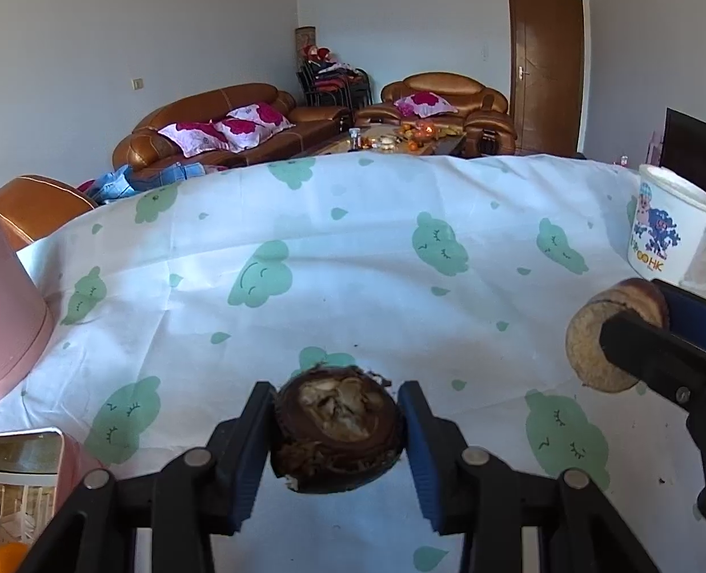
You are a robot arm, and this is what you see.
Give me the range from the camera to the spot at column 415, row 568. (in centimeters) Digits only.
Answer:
10.1
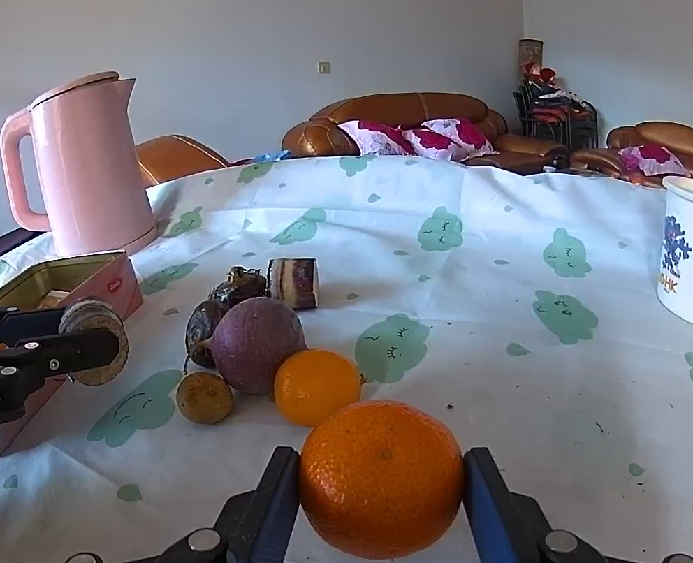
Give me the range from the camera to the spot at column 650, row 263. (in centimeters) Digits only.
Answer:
31.6
